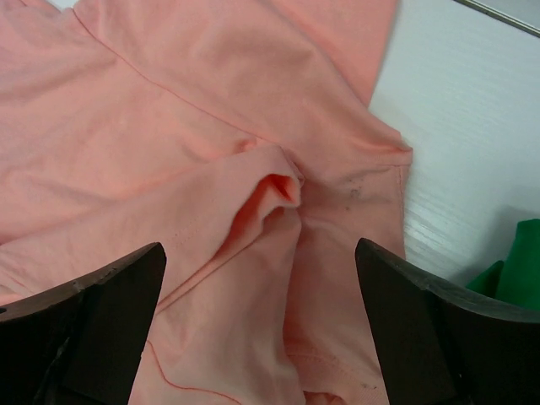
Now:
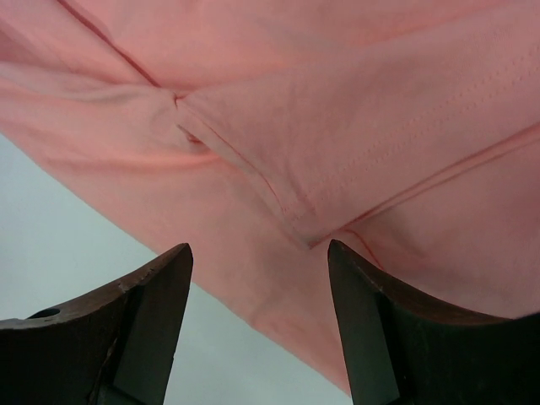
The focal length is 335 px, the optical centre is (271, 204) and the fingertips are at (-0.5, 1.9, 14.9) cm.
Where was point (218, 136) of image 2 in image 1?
[15, 280]
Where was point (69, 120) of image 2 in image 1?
out of view
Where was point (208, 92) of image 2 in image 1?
[9, 246]
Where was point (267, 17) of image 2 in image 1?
[59, 184]
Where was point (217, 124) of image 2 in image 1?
[14, 272]
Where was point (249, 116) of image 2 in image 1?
[39, 261]
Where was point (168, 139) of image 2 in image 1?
out of view
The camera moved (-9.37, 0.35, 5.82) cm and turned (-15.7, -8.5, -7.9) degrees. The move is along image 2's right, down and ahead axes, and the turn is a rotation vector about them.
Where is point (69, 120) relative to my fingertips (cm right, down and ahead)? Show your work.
In image 1: out of view, so can't triangulate
Estimated depth ≈ 23.0 cm
Right of the camera ≈ -14.1 cm
Down from the camera ≈ -5.9 cm
From the fingertips = (right, down, depth) − fingertips = (-14.1, -5.9, 23.0) − (-0.5, 1.9, 14.9) = (-13.6, -7.8, 8.1) cm
Would the fingertips close on that exact spot? no
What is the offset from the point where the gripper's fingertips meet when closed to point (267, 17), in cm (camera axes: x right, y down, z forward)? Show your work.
In image 1: (59, 184)
Lens distortion: small
Without the rotation = (59, 184) rotated by (15.7, 8.5, 7.9) degrees = (123, 67)
Parallax in x = 123 − 267 = -144 px
Pixels from centre = 123 − 271 = -148 px
Depth = (focal length × move right − pixels from centre × move ahead) / parallax = (335 × (-9.37) − (-148) × 5.82) / (-144) = (-3138.95 − (-861.36)) / (-144) = -2277.59 / (-144) = 15.8 cm
Right of the camera ≈ -0.2 cm
Down from the camera ≈ -9.0 cm
From the fingertips = (right, down, depth) − fingertips = (-0.2, -9.0, 15.8) − (-0.5, 1.9, 14.9) = (0.3, -10.9, 0.9) cm
Would the fingertips close on that exact spot? no
